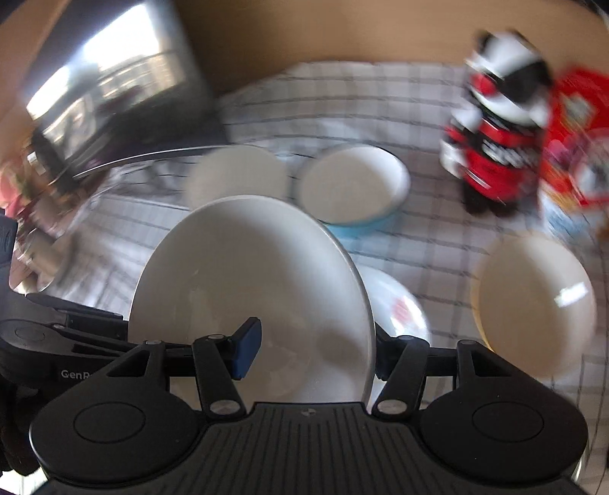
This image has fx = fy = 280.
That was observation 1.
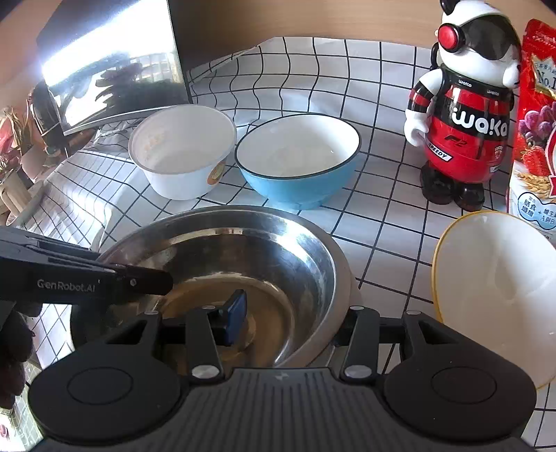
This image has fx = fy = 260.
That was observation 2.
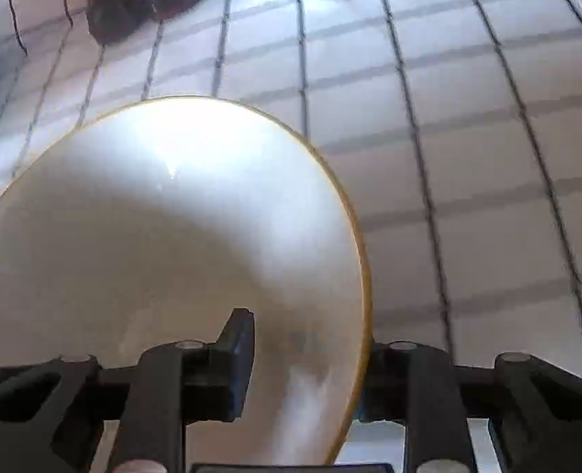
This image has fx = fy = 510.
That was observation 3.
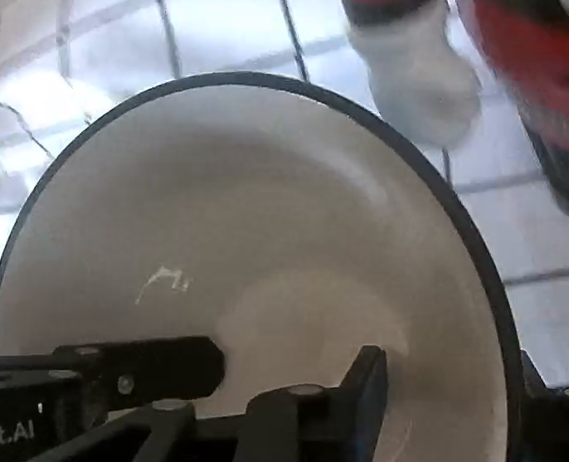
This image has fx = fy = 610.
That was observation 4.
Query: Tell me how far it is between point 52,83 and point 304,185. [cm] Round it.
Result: 15 centimeters
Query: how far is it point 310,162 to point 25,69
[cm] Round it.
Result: 17 centimeters
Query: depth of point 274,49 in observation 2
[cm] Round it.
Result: 33 centimeters
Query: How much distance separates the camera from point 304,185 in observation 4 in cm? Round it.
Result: 14 centimeters
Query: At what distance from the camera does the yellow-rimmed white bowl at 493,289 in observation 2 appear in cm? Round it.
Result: 19 centimeters
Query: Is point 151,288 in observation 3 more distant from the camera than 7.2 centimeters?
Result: yes
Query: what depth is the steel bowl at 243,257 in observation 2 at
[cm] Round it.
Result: 17 centimeters
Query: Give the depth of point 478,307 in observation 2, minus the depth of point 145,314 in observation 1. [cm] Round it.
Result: 4 centimeters
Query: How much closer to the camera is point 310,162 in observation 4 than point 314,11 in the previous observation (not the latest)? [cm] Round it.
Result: 14 centimeters
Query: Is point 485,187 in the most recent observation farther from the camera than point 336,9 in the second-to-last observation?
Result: no
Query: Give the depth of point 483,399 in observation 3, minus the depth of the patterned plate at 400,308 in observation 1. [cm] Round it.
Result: -20 centimeters
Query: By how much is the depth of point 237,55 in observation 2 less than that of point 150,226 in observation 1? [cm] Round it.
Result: 11 centimeters
